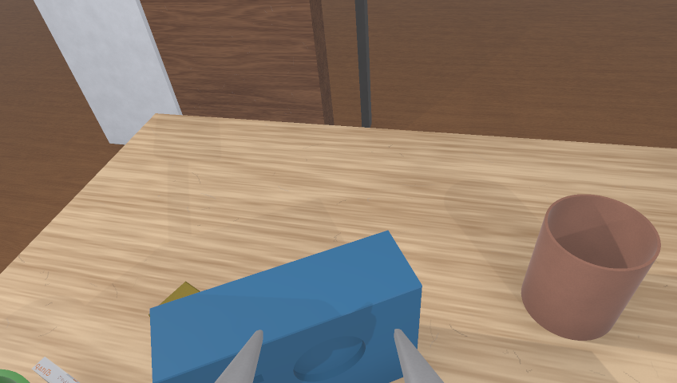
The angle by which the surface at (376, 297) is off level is 1 degree.
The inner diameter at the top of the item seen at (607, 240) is 0.049 m.
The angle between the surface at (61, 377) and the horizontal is 2 degrees.
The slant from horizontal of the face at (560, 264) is 90 degrees.
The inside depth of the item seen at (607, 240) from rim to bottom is 0.060 m.
